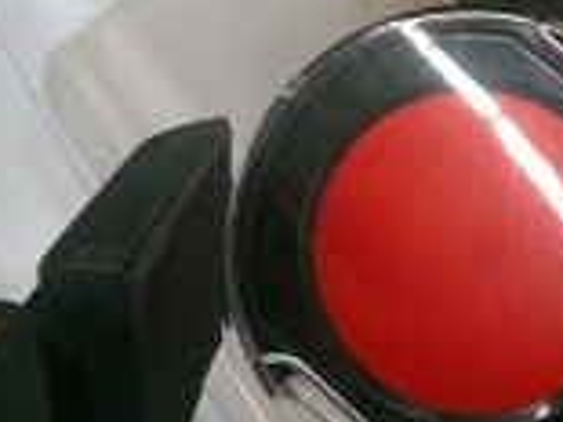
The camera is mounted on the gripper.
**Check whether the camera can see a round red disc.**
yes

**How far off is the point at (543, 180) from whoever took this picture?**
8.0 centimeters

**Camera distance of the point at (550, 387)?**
7.8 centimeters

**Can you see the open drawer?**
no

